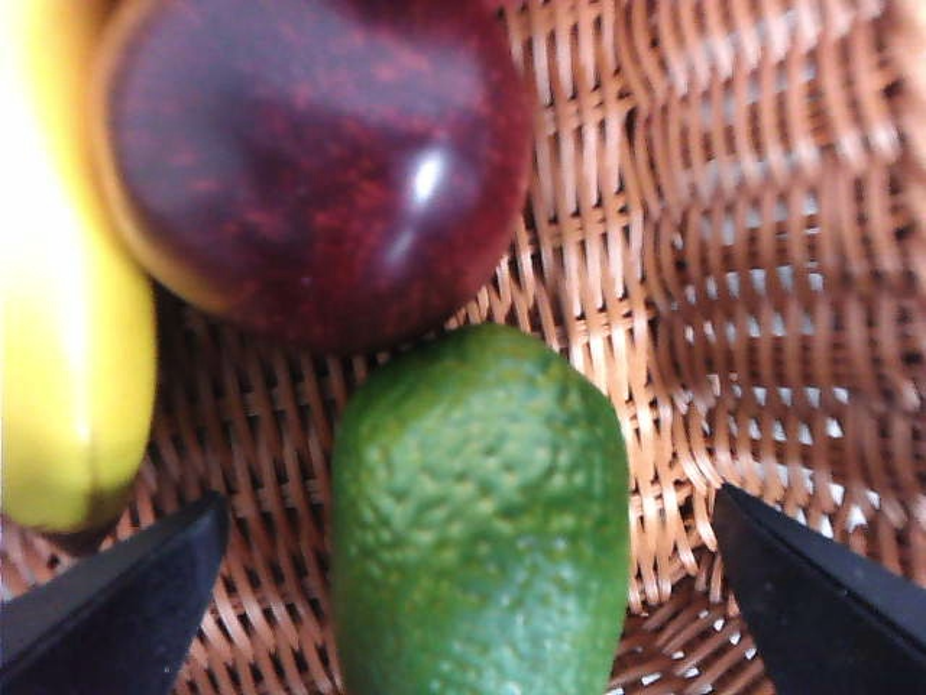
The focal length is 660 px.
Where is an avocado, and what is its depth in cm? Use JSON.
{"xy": [485, 521], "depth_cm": 9.5}
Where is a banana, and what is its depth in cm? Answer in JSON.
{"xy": [65, 290], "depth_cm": 10.8}
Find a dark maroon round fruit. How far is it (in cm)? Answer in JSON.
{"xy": [311, 159], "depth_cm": 8.7}
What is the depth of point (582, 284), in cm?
15.3
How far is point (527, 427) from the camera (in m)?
0.099
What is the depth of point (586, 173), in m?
0.149
